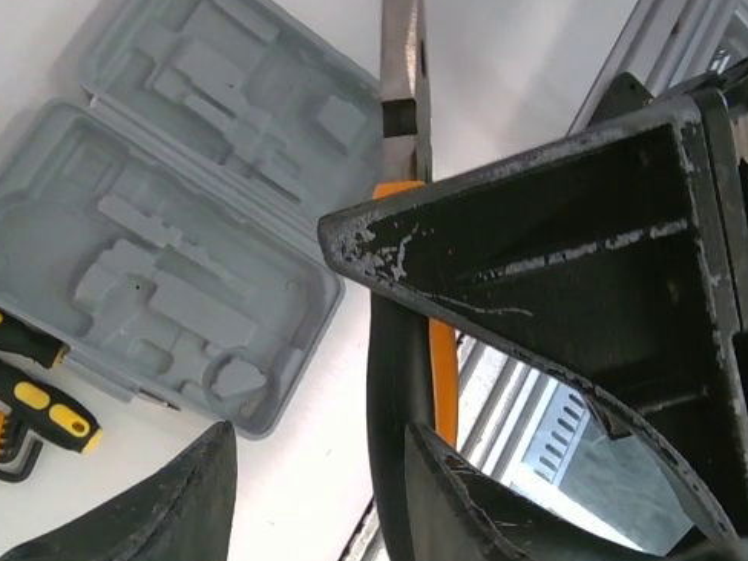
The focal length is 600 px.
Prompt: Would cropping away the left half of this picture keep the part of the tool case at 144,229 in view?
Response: no

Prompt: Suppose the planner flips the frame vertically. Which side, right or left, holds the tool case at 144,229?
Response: left

